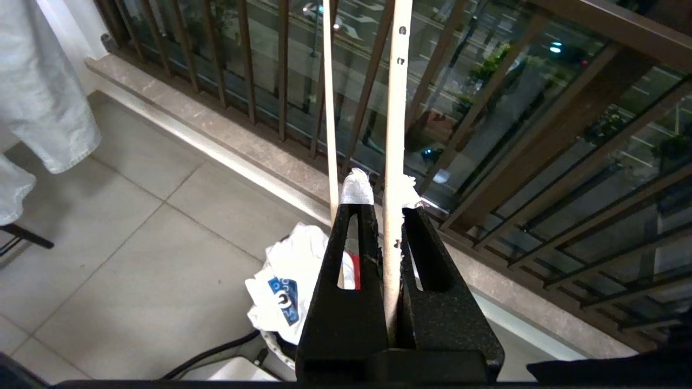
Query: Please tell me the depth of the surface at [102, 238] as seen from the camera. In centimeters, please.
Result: approx. 132.2 centimetres
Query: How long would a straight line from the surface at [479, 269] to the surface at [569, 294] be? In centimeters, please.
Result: approx. 28.1 centimetres
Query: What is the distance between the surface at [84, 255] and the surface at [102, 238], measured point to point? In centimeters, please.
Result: approx. 8.2 centimetres
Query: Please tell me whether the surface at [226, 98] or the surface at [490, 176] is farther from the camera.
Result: the surface at [226, 98]
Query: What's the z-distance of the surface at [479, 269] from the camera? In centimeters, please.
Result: approx. 115.5 centimetres
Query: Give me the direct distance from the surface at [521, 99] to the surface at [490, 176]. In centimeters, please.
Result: approx. 24.2 centimetres
